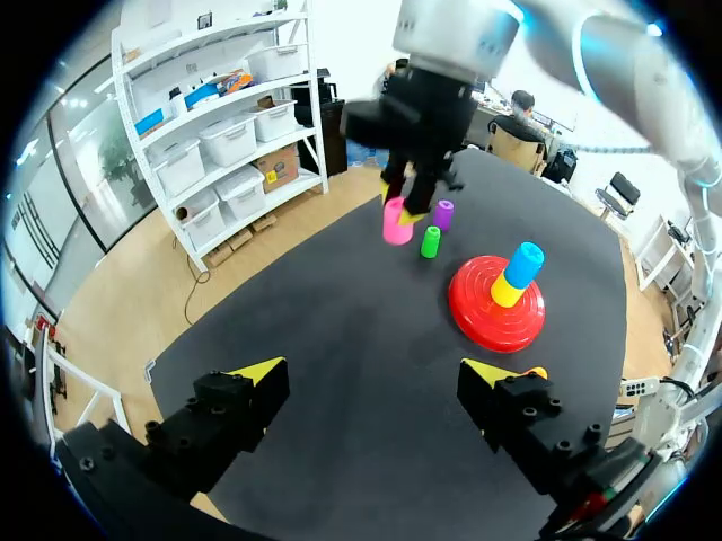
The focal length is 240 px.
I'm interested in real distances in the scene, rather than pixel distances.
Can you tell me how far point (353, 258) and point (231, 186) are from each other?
129.4cm

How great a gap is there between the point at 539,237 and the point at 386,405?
49.9 centimetres

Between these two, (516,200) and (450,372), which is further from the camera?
(516,200)

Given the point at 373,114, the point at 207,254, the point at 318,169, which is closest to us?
the point at 373,114

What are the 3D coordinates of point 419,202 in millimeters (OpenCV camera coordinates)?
(50, -79, 245)

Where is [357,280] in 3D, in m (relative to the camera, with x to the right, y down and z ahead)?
(-0.025, 0.007, 0.382)

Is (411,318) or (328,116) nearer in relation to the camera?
(411,318)

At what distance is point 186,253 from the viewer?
1.387m

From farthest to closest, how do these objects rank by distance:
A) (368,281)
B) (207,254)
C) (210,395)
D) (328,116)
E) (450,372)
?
(328,116) → (207,254) → (368,281) → (450,372) → (210,395)

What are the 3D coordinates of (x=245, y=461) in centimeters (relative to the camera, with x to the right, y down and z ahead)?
(-16.3, 23.8, 20.0)

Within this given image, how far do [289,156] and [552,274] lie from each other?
1.710m

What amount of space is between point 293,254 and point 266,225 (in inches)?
50.44

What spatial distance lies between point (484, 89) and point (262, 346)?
9.797 feet

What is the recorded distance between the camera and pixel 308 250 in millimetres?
422

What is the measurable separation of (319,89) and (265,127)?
68.0 centimetres

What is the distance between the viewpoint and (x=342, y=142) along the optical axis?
5.845 ft

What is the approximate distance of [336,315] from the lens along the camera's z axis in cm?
34.3

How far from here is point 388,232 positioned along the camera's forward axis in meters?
0.318

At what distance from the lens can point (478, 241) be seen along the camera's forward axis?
44.4cm

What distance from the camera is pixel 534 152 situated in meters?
1.258

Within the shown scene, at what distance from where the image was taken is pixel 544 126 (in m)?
1.553

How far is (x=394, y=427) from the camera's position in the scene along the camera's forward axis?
245 mm

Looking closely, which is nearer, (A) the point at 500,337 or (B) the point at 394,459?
(B) the point at 394,459
